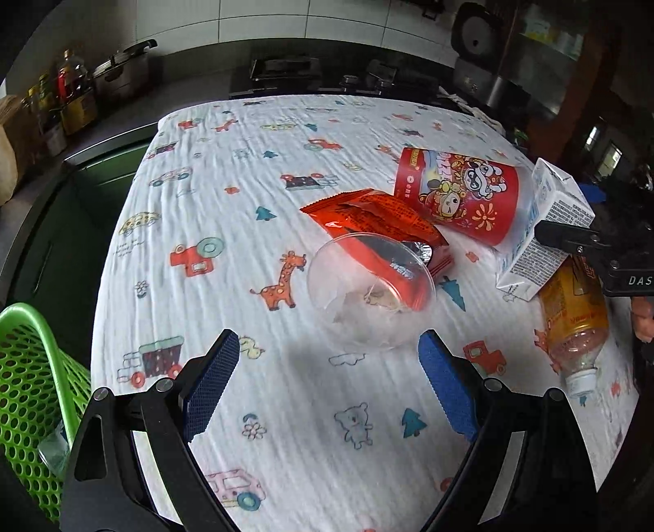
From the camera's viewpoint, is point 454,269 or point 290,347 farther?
point 454,269

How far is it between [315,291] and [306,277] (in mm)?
13

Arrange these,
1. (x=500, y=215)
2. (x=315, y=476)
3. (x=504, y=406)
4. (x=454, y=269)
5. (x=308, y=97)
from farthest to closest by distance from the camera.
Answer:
(x=308, y=97)
(x=454, y=269)
(x=500, y=215)
(x=315, y=476)
(x=504, y=406)

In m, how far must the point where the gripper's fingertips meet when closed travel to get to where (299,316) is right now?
0.031

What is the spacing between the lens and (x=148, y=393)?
0.199 ft

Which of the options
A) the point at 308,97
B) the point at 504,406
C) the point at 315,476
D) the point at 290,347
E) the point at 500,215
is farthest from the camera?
the point at 308,97

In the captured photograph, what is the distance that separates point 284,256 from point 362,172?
0.459 ft

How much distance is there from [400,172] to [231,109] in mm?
343

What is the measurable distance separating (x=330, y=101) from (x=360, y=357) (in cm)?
45.1

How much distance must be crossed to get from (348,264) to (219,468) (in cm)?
16.0

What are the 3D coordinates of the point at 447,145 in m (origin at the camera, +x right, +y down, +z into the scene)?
(0.196, -0.197, 0.352)

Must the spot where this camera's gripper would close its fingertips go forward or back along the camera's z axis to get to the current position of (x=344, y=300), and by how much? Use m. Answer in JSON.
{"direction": "forward", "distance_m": 0.035}

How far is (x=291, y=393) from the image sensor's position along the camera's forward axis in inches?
4.97

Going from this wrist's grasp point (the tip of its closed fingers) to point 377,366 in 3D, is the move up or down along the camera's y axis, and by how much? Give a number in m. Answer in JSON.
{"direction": "down", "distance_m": 0.026}

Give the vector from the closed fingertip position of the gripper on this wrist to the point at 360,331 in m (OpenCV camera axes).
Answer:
(0.020, 0.007, 0.023)

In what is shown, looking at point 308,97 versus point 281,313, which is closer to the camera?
point 281,313

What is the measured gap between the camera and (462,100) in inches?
27.83

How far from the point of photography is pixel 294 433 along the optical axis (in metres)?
0.113

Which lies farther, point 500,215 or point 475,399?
point 500,215

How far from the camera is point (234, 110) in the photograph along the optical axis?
353 millimetres

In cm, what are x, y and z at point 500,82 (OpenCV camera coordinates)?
(58.8, -62.4, 53.8)

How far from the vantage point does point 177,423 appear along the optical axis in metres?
0.054

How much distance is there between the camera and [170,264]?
16.4cm

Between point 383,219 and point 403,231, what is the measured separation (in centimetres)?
1.7

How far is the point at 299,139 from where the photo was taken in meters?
0.292

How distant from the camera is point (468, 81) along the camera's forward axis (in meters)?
0.637

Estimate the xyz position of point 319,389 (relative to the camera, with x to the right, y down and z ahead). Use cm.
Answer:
(-0.5, 7.0, 13.0)
